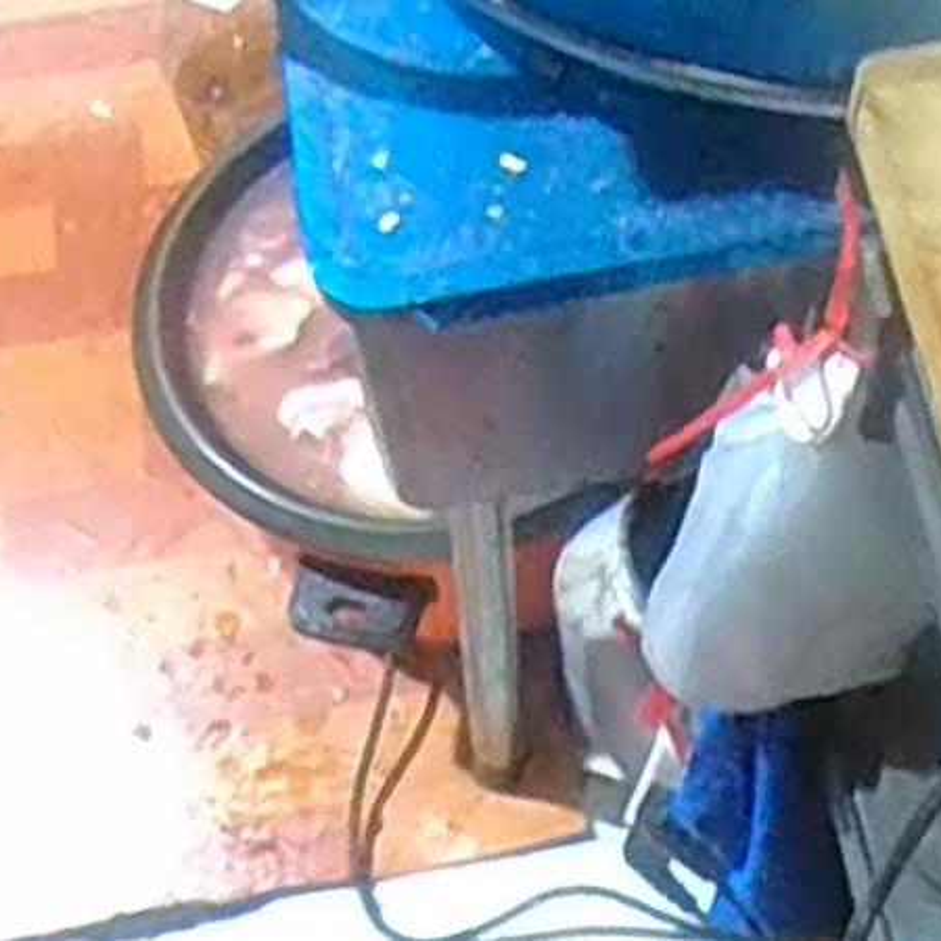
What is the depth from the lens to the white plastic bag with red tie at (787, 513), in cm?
64.4
